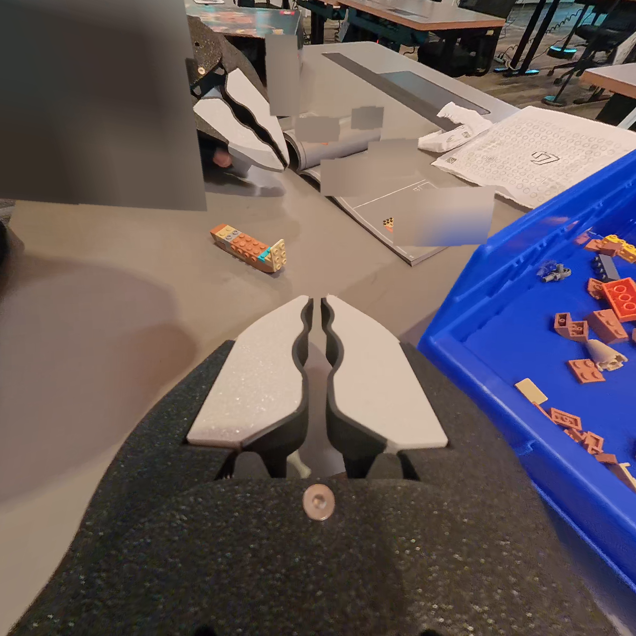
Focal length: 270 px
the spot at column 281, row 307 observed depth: 11.3 centimetres.
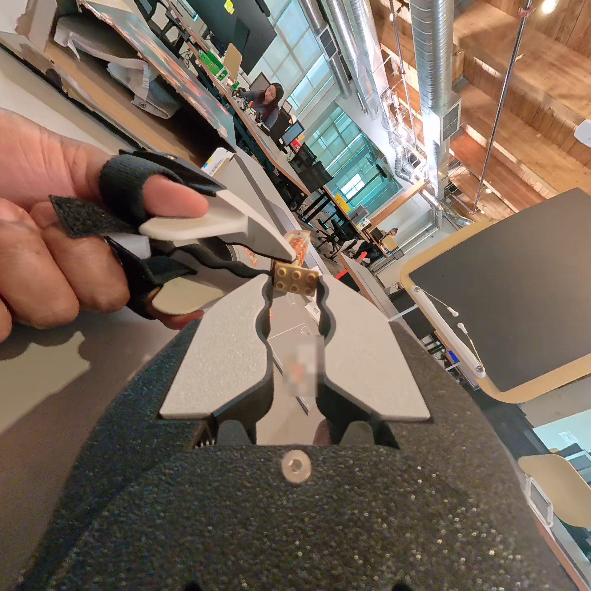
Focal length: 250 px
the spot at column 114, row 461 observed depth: 5.3 centimetres.
